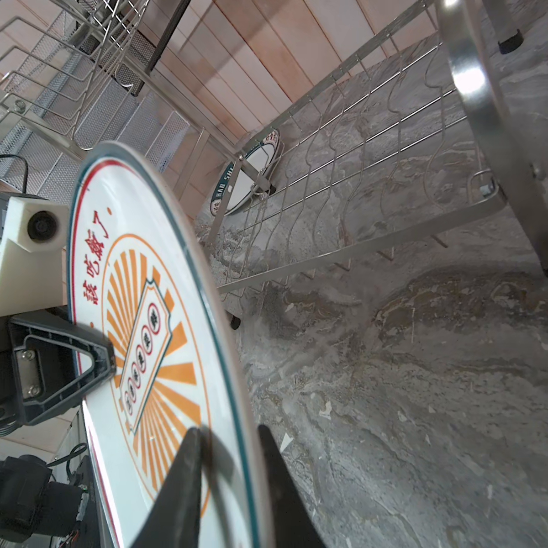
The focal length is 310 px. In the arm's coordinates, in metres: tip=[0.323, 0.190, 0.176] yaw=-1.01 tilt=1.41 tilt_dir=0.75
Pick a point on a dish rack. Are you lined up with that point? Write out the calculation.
Dish rack: at (404, 160)
Where the gripper would land, going straight down: (459, 539)
Gap right in the picture ~ 0.099 m (as if seen from straight overhead; perspective puts the point's pixel left of the landing spot)
Gap up in the picture ~ 0.282 m
Picture right, in the arm's axes = (cos(yaw), sin(yaw)) = (cos(-1.01), sin(-1.01)) = (0.532, -0.847)
Picture up, in the arm's axes = (-sin(yaw), cos(yaw)) = (0.847, 0.532)
Move = gap right * picture right + gap up * picture up = 0.099 * (0.532, -0.847) + 0.282 * (0.847, 0.532) = (0.292, 0.066) m
New position = tip + move = (0.323, 0.190) + (0.292, 0.066) = (0.615, 0.256) m
Distance to move = sqrt(0.292**2 + 0.066**2) = 0.299 m
Lined up (within 0.02 m)? 0.299 >= 0.02, so no
